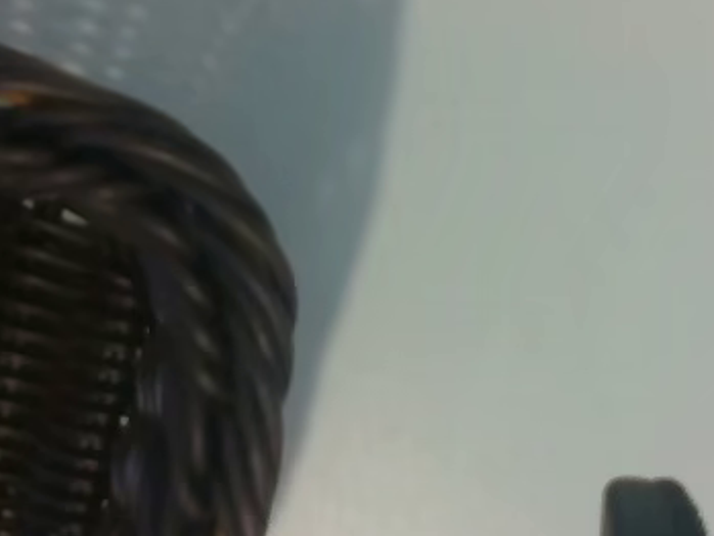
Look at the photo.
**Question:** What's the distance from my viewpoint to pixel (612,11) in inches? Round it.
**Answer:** Looks like 8 inches.

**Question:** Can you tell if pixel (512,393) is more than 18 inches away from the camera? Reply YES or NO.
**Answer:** NO

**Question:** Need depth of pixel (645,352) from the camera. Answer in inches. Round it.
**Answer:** Close to 9 inches.

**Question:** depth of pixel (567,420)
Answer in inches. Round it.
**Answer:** Somewhere near 9 inches.

